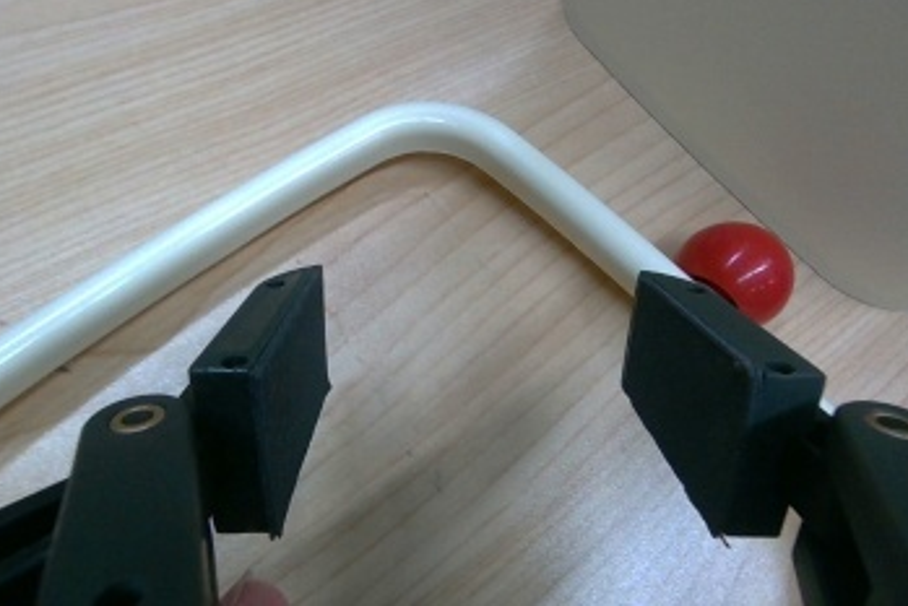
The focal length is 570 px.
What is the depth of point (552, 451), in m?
0.122
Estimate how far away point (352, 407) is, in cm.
12.1
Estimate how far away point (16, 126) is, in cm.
14.0
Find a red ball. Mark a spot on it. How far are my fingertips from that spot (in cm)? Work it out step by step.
Where the fingertips would meet: pixel (474, 331), depth ≈ 11.4 cm
Red ball: pixel (734, 258), depth ≈ 12.2 cm
Ahead = object depth - fingertip depth = 12.2 - 11.4 = 0.8 cm
Right of the fingertips ≈ 5.7 cm
Down from the fingertips ≈ -1.5 cm
Straight-line distance = sqrt(ahead^2 + right^2 + down^2) = sqrt(0.8^2 + 5.7^2 + (-1.5)^2) = 5.9 cm
